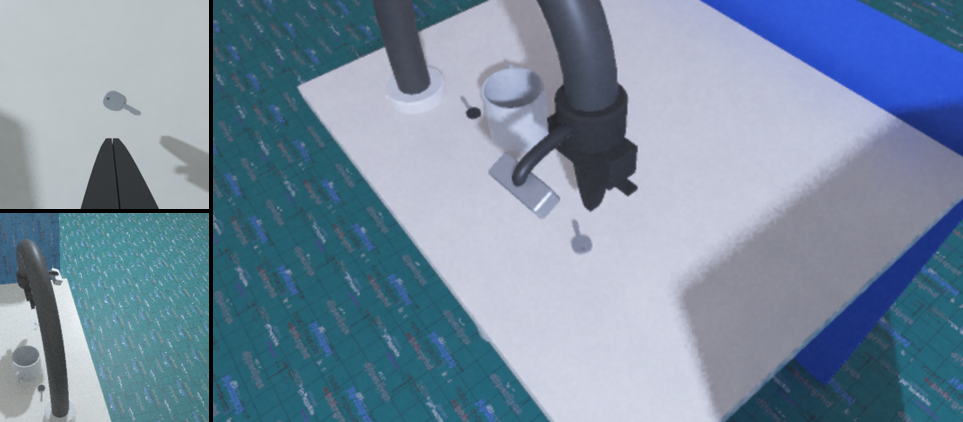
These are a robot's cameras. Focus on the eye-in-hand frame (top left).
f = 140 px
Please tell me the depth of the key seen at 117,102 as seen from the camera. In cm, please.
18.5 centimeters.
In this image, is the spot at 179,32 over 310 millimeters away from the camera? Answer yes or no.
No.
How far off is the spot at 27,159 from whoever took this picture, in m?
0.228 meters.
